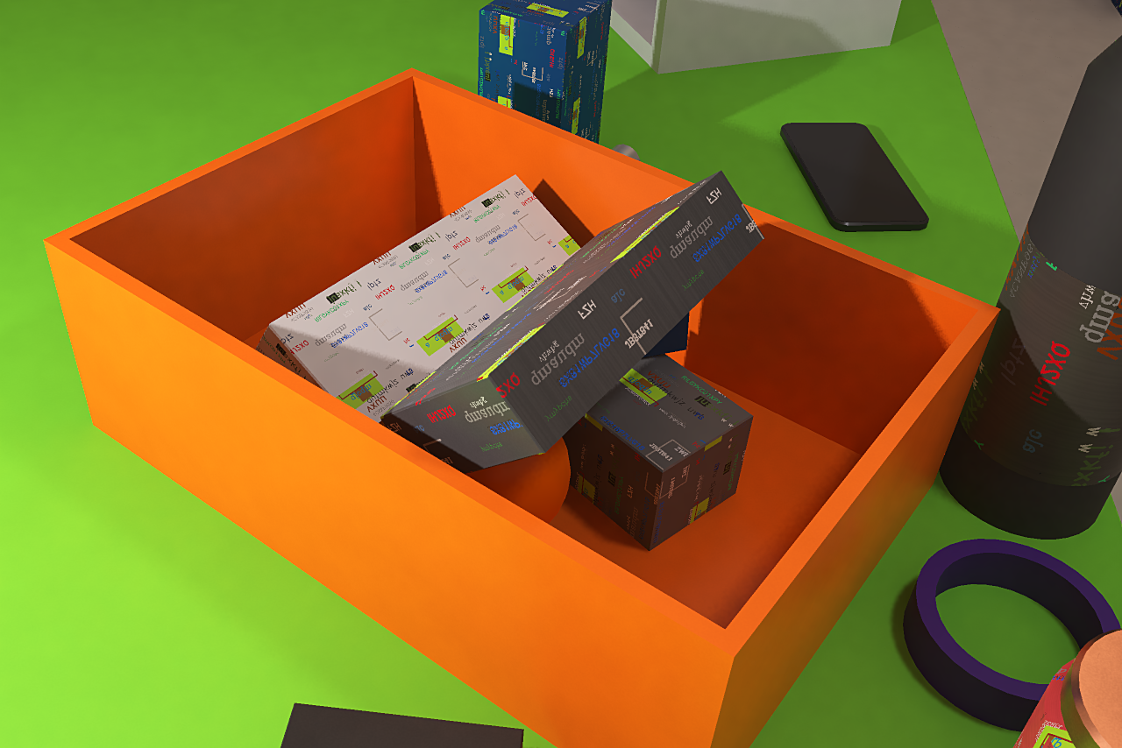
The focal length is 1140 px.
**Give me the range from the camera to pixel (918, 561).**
58.4 centimetres

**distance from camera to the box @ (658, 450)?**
54.8 centimetres

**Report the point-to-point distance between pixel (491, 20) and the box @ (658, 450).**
36.8 centimetres

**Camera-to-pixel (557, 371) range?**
43.6 centimetres

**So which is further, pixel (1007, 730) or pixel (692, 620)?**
pixel (1007, 730)

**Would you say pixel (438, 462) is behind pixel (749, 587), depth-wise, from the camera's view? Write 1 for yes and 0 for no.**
0

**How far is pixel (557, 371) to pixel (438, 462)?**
5.9 centimetres

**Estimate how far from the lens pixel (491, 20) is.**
77.2 centimetres

